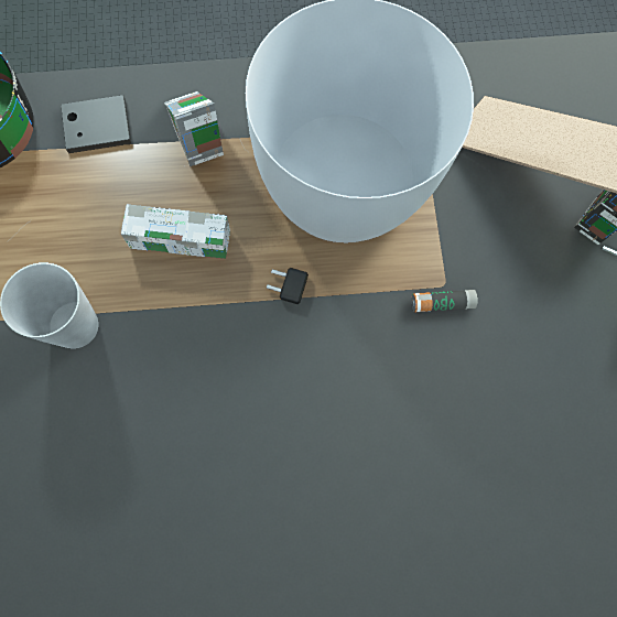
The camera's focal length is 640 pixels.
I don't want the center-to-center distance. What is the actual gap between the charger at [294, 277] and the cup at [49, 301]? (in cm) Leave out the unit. 18.7
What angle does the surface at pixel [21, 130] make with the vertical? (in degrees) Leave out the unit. 6
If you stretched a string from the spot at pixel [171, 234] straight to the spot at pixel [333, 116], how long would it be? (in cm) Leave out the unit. 25.5
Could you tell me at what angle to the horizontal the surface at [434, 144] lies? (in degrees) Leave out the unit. 79
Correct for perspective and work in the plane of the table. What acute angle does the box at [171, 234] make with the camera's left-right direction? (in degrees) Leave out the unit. 6
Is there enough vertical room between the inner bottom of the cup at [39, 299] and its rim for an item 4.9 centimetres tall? yep
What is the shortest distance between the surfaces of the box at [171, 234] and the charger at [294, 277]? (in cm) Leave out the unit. 5.5
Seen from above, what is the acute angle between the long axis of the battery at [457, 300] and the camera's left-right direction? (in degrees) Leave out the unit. 4
